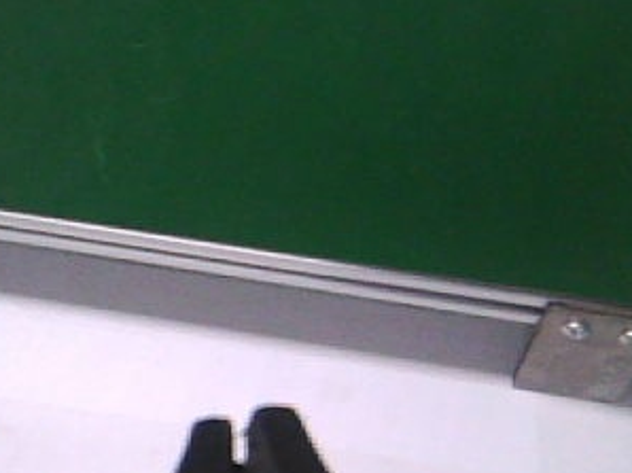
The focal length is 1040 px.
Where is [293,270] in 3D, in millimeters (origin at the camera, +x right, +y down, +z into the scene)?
(-7, 10, 309)

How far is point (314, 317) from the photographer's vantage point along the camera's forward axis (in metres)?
0.372

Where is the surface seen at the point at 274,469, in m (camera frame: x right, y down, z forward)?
(-0.004, 0.022, 0.097)

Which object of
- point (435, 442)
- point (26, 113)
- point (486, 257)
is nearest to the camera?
point (486, 257)

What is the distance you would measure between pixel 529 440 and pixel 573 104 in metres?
0.111

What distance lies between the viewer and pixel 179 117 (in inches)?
12.84

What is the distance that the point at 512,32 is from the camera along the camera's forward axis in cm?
34.2

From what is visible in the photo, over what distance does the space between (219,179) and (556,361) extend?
0.118m

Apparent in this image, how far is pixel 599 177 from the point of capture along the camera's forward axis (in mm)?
319

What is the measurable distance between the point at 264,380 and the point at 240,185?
3.16 inches

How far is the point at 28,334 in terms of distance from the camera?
0.369 metres

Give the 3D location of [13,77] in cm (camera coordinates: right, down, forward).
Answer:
(-9.8, -5.2, 33.2)

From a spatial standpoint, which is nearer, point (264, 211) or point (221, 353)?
point (264, 211)

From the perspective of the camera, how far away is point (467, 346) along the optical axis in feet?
1.205

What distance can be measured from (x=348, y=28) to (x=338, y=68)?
0.017 m

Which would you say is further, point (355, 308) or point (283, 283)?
point (355, 308)

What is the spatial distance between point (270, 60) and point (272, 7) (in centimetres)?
2.2

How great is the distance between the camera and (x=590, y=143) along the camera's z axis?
0.324 meters

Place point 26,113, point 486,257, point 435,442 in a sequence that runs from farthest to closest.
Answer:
point 435,442 → point 26,113 → point 486,257

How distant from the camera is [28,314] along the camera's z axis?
14.66 inches

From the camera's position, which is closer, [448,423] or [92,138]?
[92,138]

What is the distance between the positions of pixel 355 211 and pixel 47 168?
9.5 centimetres

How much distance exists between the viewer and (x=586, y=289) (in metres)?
0.301
